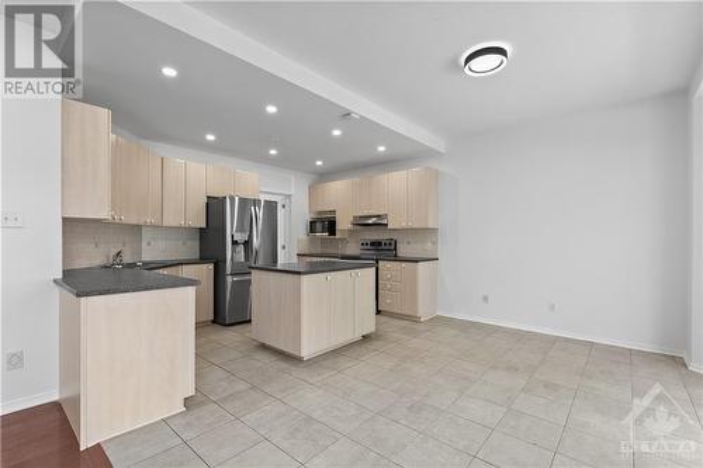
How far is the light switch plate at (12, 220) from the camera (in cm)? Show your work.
Edge pixels: (1, 219), (23, 219)
Actual span ≈ 15.0 cm
Apparent span = 23 - 1 = 22 px
Focal length ≈ 320 px
Depth = focal length × actual span / apparent span = 320 × 15.0 / 22 = 218.2 cm
